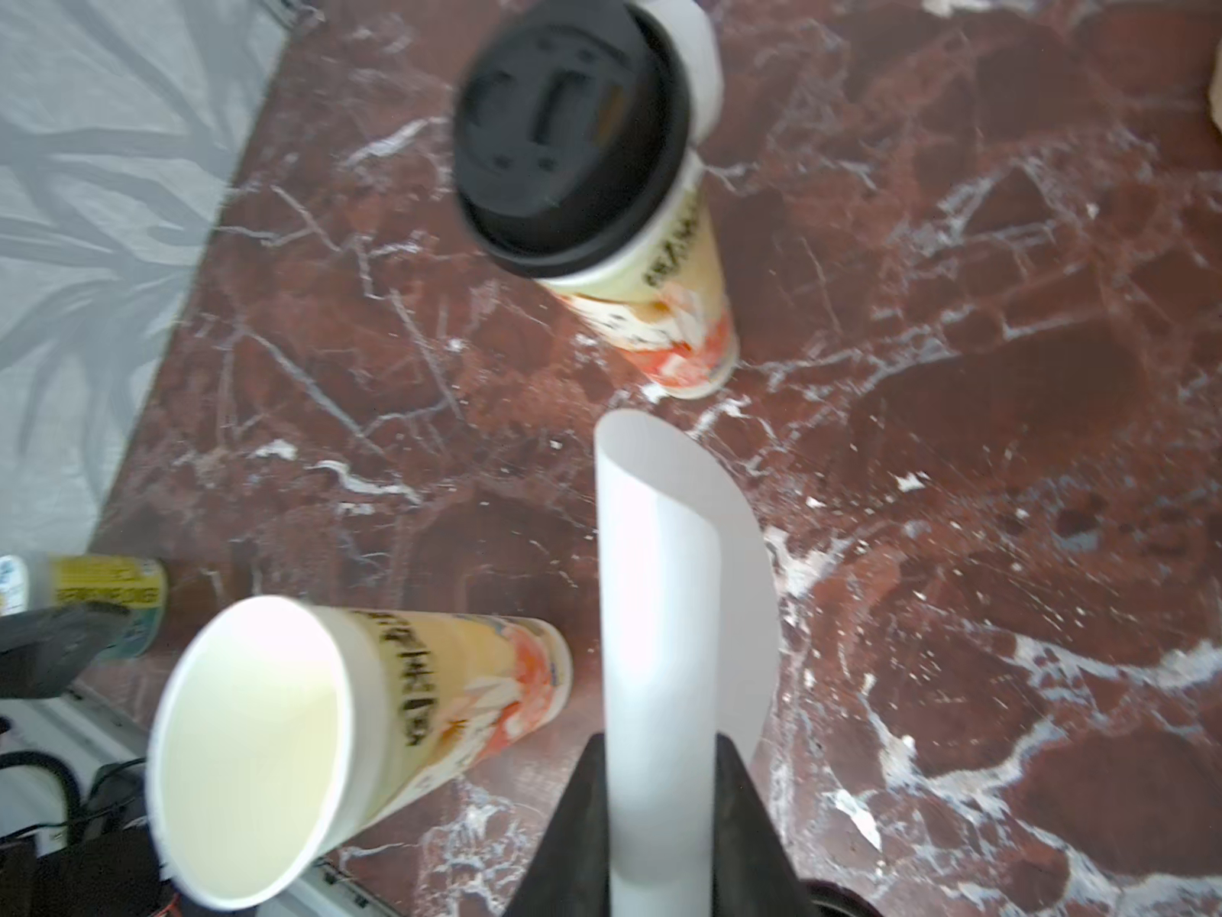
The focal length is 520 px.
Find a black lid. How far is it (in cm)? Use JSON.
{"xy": [573, 112], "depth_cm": 16.1}
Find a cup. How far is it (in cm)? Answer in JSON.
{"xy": [323, 711], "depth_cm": 22.0}
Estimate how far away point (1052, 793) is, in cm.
23.1
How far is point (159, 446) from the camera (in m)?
0.50
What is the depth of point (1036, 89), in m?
0.30
